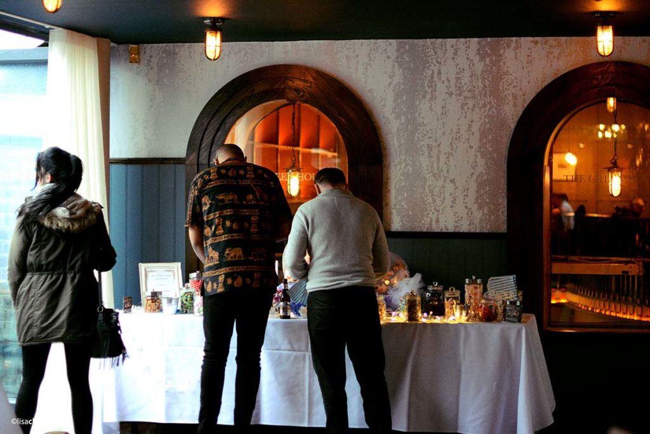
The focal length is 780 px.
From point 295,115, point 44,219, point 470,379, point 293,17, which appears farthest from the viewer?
point 295,115

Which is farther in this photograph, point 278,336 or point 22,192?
point 22,192

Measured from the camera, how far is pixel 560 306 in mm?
7020

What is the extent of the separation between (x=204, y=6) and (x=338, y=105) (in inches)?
56.3

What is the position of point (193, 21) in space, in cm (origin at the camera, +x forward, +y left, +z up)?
(557, 94, 140)

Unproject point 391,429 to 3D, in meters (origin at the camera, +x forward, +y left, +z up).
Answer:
(4.59, -0.40, -1.26)

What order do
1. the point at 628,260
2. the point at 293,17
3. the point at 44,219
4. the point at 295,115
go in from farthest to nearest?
1. the point at 295,115
2. the point at 628,260
3. the point at 293,17
4. the point at 44,219

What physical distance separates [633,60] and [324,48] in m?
2.37

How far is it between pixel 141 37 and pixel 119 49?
402 mm

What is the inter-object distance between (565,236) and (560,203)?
0.36 m

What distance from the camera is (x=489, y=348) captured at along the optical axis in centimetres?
452

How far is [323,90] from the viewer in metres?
6.12

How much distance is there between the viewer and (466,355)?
455 centimetres

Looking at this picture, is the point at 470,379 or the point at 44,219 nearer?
the point at 44,219

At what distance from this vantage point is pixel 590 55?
5.93 metres

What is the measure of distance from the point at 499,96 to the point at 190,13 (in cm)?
242

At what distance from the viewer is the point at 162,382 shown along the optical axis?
4723mm

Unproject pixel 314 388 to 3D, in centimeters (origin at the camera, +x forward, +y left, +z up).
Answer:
(462, 6, -102)

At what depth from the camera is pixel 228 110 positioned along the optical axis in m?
6.22

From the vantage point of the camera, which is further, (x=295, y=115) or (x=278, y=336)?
(x=295, y=115)

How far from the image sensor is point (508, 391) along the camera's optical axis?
453cm

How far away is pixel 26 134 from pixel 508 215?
12.0 feet

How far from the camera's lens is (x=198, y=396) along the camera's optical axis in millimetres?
4680
